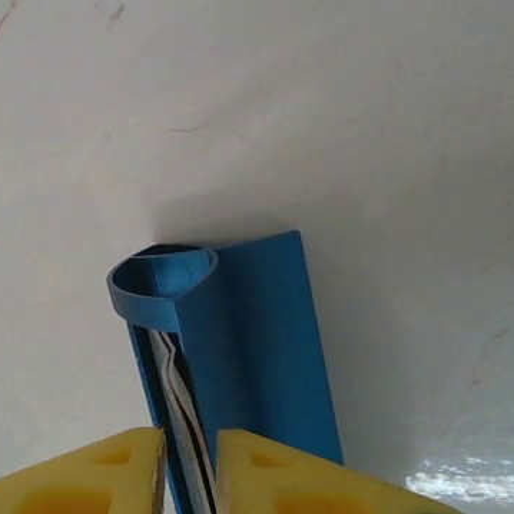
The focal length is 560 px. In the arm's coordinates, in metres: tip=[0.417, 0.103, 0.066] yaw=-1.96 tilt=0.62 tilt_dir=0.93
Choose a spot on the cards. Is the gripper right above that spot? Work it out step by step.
Cards: at (186, 388)
Going straight down, the gripper lands at: (299, 351)
Offset right in the image ≈ -0.010 m
Offset up in the image ≈ 0.001 m
Image right, in the arm's axes = (cos(yaw), sin(yaw)) = (cos(-1.96), sin(-1.96)) = (-0.379, -0.925)
Image up, in the arm's axes = (-sin(yaw), cos(yaw)) = (0.925, -0.379)
Move = offset right × image right + offset up × image up = -0.010 × (-0.379, -0.925) + 0.001 × (0.925, -0.379) = (0.005, 0.009) m
New position = tip + move = (0.417, 0.103) + (0.005, 0.009) = (0.422, 0.112) m
Length of the move = √(0.005² + 0.009²) = 0.010 m
Lined up (within 0.02 m)? 0.010 < 0.02, so yes
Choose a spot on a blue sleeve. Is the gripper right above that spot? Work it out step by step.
Blue sleeve: at (265, 340)
Going straight down, the gripper lands at: (299, 351)
Offset right in the image ≈ -0.007 m
Offset up in the image ≈ 0.003 m
Image right, in the arm's axes = (cos(yaw), sin(yaw)) = (cos(-1.96), sin(-1.96)) = (-0.379, -0.925)
Image up, in the arm's axes = (-sin(yaw), cos(yaw)) = (0.925, -0.379)
Move = offset right × image right + offset up × image up = -0.007 × (-0.379, -0.925) + 0.003 × (0.925, -0.379) = (0.005, 0.005) m
New position = tip + move = (0.417, 0.103) + (0.005, 0.005) = (0.422, 0.108) m
Length of the move = √(0.005² + 0.005²) = 0.007 m
Lined up (within 0.02 m)? 0.007 < 0.02, so yes
